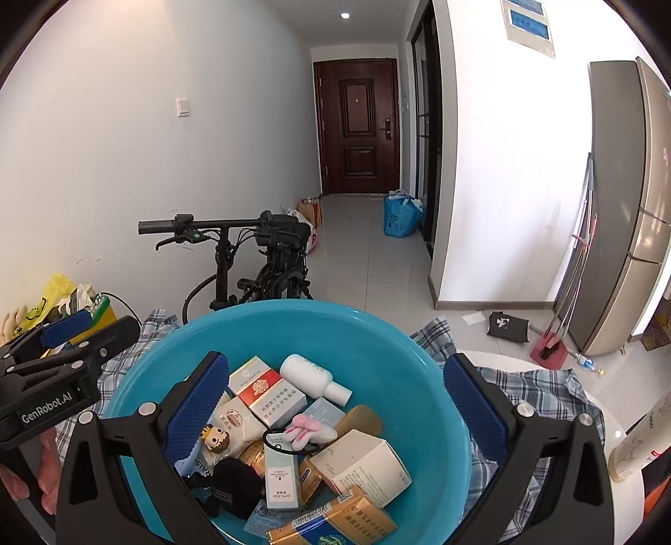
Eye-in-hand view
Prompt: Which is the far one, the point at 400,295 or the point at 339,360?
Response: the point at 400,295

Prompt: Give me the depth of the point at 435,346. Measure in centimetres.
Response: around 33.2 centimeters

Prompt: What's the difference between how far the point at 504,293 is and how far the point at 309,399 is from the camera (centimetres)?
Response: around 114.8 centimeters

